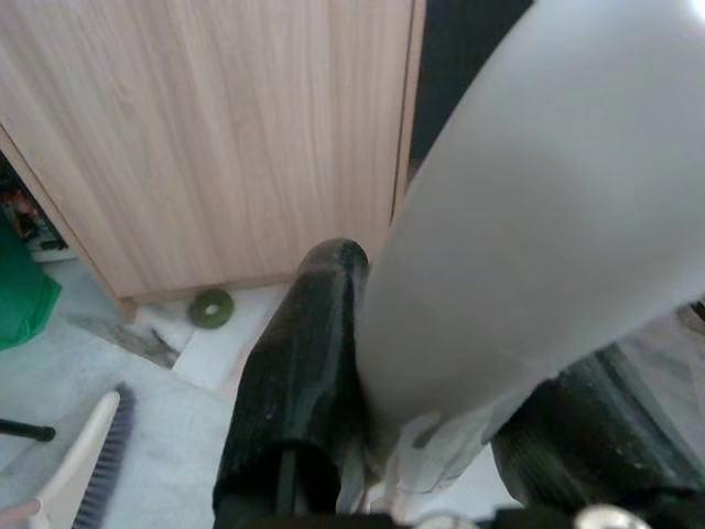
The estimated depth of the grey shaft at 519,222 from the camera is six centimetres.
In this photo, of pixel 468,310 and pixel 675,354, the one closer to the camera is pixel 468,310.
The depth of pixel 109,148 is sixty-four centimetres.
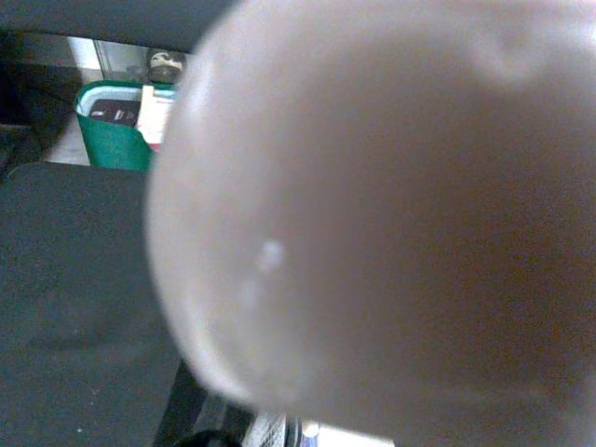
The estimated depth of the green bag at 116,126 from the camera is seventy-six centimetres.
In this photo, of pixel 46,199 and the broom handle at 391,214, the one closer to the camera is the broom handle at 391,214.
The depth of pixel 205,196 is twelve centimetres.
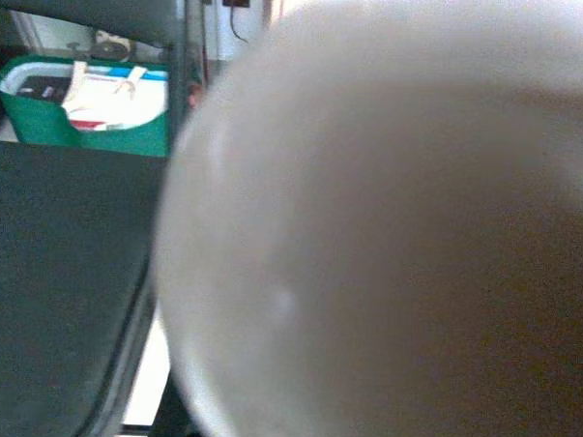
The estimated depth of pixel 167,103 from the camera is thirty-seven centimetres.
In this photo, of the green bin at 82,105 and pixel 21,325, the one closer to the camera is pixel 21,325.
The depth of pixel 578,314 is eight centimetres.
